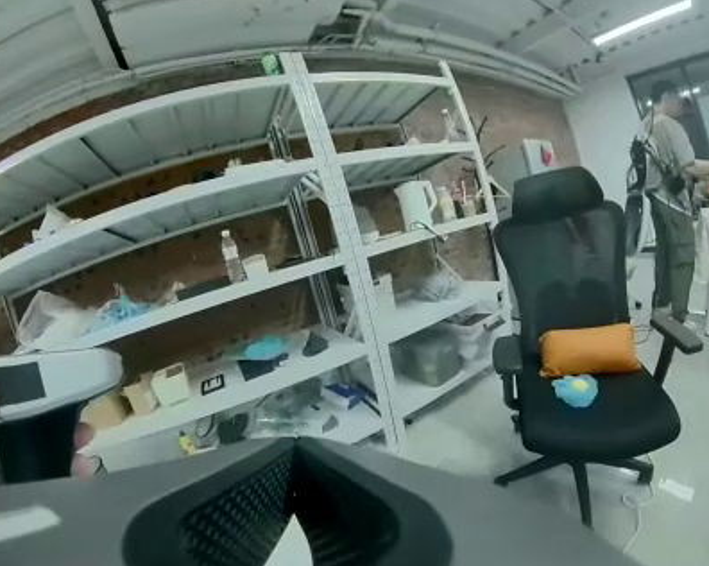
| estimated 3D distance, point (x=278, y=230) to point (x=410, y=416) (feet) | 4.5 |
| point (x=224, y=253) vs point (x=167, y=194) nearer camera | point (x=167, y=194) |
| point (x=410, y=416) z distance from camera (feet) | 4.8 |
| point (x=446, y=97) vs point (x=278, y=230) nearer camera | point (x=278, y=230) |
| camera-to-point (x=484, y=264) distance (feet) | 7.9 |
